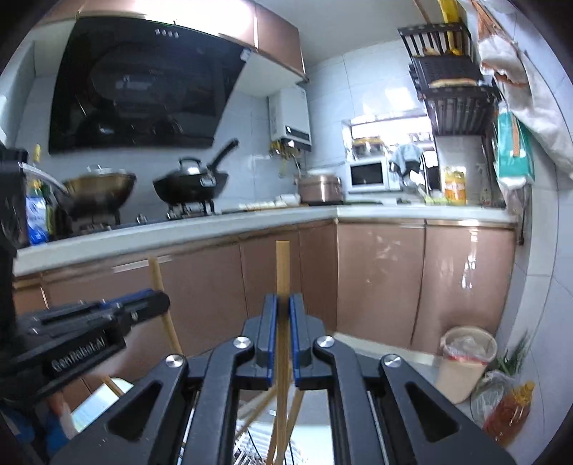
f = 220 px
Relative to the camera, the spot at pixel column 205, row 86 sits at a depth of 77.2 cm.
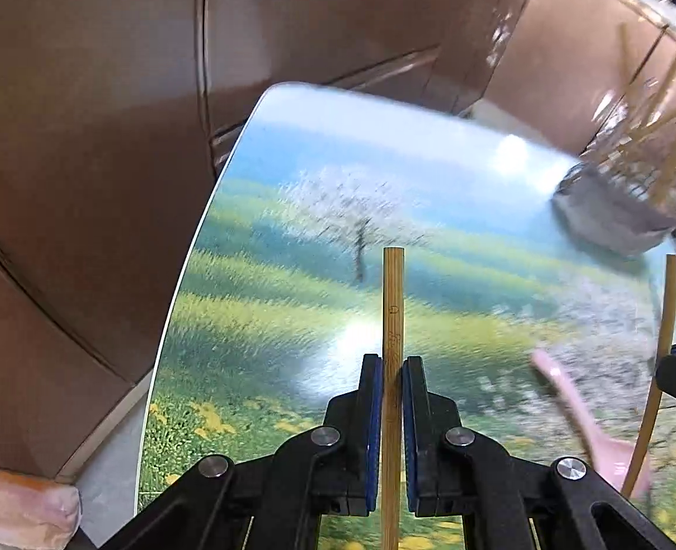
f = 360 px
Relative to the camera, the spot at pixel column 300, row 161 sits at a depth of 31.1 cm.
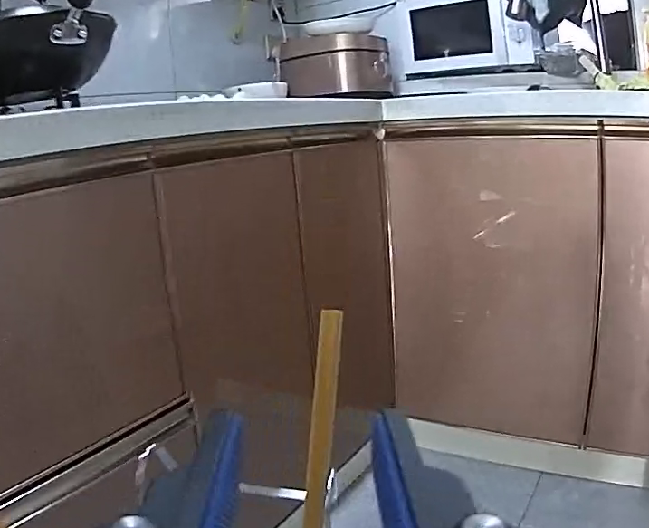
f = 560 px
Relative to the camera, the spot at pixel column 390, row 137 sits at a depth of 109.5 cm.
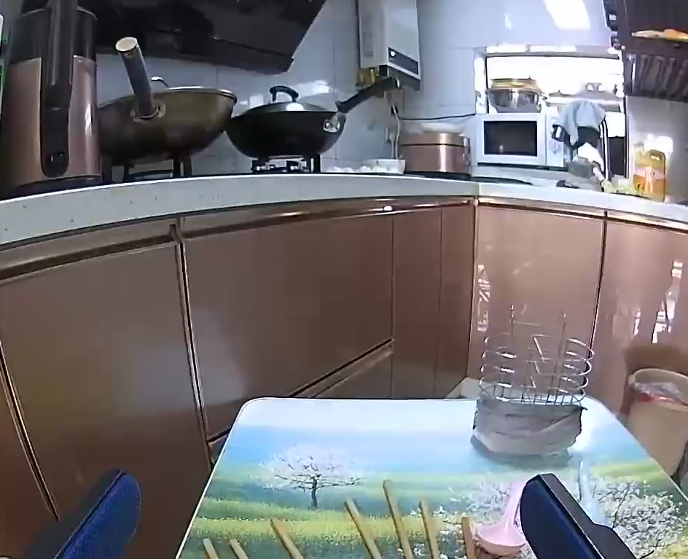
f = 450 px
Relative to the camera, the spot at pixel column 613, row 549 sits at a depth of 6.7 cm.
